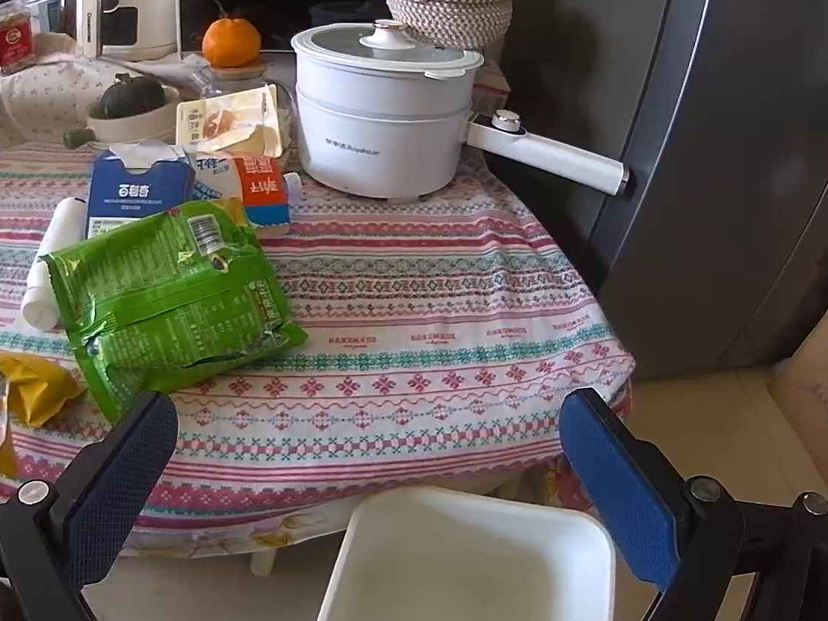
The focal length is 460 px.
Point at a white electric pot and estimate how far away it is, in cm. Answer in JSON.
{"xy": [381, 99], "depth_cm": 46.2}
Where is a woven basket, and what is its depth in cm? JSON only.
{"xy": [456, 1], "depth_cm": 45.4}
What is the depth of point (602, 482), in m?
0.08
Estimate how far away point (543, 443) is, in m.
0.32
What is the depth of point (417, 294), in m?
0.44
